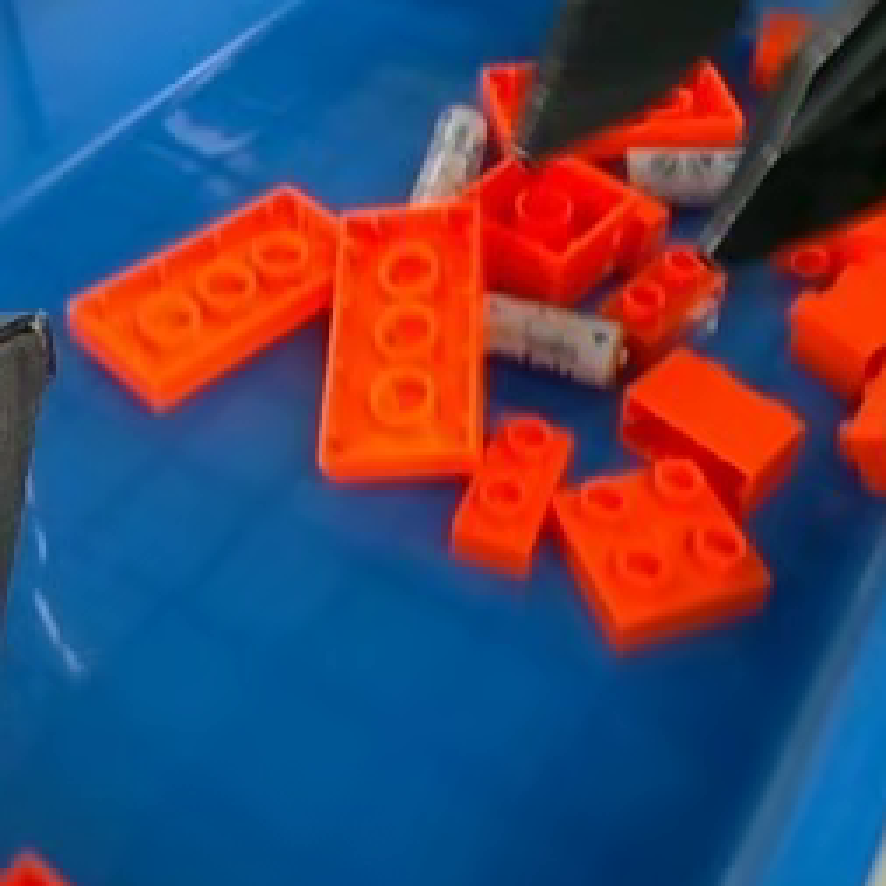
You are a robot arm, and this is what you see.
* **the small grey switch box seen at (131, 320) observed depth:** not in this picture
* **orange bricks visible:** YES
